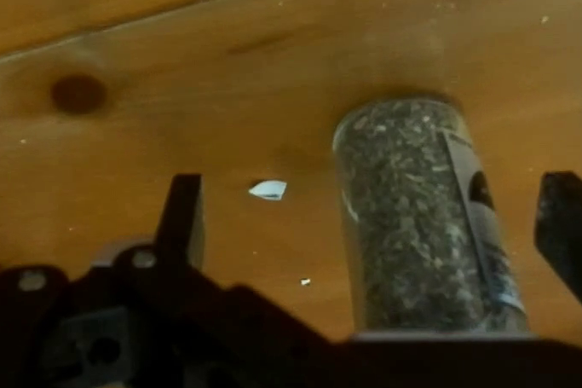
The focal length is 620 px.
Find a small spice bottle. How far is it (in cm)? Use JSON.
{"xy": [433, 280], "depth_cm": 15.2}
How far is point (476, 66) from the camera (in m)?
0.180
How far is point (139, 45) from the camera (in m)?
0.170
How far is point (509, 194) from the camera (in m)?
0.233
